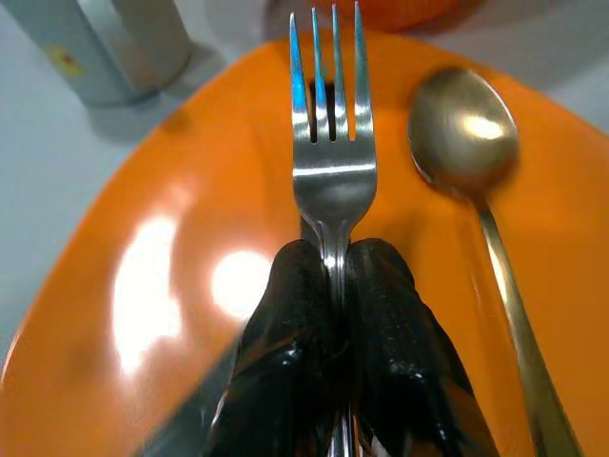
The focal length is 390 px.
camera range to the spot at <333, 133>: 11 centimetres
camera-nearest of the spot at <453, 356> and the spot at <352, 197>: The spot at <453, 356>
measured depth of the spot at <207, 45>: 22 centimetres
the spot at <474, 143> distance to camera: 13 centimetres
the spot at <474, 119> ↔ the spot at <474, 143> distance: 1 centimetre
